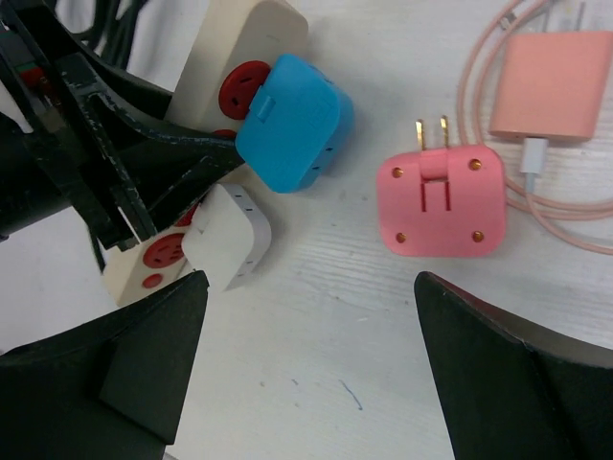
Reading the scene right to left like a line of text, which comes first, the pink charger or the white plug at (225, 235)?

the pink charger

To slip past the pink plug at (441, 201) without contact, should the gripper travel along the right or left part of the frame?

left

On which side of the pink plug at (441, 201), right or left as the camera sees it, should a brace go so it doesn't tip when the gripper pushes it sideways?

right

If you sort the white plug at (225, 235) and the pink charger by x ascending, which is at index 0, the white plug at (225, 235) or the pink charger?

the white plug

If the robot must leave behind whichever item appears nearer the bottom of the photo, which of the pink plug at (441, 201) or the pink charger does it take?

the pink charger

